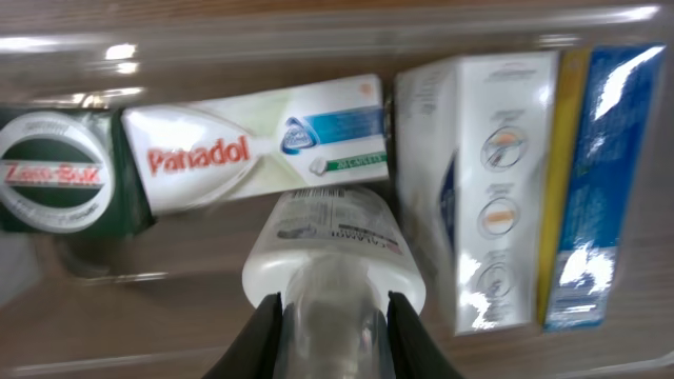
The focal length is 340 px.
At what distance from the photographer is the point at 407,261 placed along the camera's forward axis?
12.3cm

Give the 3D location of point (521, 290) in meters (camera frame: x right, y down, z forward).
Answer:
(0.074, 0.040, 0.137)

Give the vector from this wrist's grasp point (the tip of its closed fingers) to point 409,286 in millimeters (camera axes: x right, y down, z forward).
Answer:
(25, -1, 20)

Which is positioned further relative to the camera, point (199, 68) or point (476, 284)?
point (199, 68)

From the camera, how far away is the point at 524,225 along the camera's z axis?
0.13 m

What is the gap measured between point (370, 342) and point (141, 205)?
5.72 inches

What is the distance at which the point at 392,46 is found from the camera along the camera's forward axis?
187mm

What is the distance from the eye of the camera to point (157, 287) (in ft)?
0.71

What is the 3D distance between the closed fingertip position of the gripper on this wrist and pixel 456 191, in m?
0.06

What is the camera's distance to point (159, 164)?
165 mm

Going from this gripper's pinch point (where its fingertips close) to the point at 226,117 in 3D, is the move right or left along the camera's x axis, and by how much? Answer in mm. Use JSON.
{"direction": "left", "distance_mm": 52}

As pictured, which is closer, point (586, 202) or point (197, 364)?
point (586, 202)

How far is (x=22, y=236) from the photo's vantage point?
0.20 metres

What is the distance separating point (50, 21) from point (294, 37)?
12.3cm

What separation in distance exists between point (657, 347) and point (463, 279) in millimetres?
249

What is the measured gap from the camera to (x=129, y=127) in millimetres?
159

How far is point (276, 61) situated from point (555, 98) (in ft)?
0.44

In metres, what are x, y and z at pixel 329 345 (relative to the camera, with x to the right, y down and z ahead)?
(-0.002, 0.033, 0.073)

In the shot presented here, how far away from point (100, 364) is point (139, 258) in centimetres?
8.6

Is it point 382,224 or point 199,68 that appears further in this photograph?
point 199,68

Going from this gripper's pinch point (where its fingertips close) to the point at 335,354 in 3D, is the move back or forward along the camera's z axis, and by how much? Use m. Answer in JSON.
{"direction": "back", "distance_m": 0.023}

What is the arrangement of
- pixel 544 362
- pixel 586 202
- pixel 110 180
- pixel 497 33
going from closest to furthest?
pixel 586 202, pixel 110 180, pixel 497 33, pixel 544 362

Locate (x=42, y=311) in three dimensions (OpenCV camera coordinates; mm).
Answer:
(-187, 76, 214)

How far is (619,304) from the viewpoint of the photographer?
0.25 m

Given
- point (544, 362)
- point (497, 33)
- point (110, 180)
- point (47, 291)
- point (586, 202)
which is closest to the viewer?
point (586, 202)

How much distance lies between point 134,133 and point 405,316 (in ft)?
0.49

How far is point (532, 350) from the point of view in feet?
0.83
